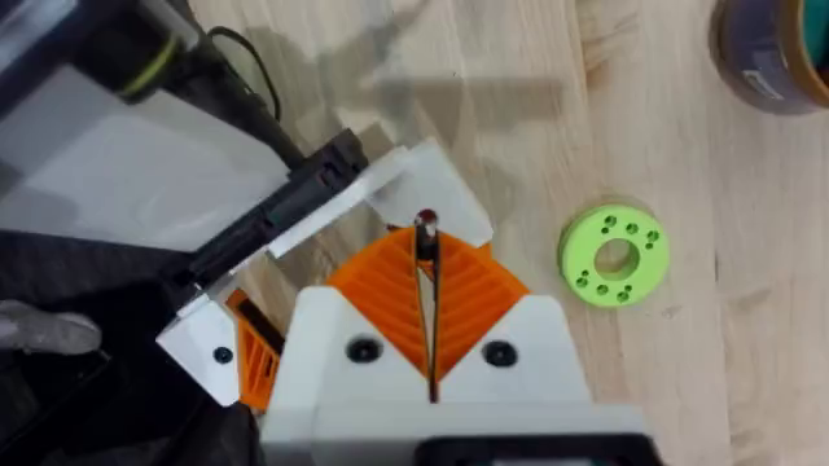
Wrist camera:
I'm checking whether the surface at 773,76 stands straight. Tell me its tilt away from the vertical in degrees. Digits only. 6
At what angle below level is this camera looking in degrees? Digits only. 74
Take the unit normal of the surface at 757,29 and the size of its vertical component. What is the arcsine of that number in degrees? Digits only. 5
